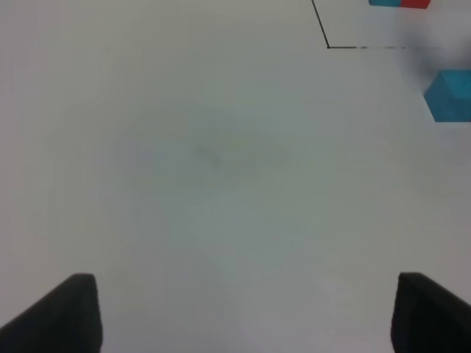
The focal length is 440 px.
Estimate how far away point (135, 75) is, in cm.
47.1
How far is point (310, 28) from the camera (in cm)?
54.8
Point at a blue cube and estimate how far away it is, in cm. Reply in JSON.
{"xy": [447, 95], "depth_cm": 45.2}
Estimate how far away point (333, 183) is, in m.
0.413
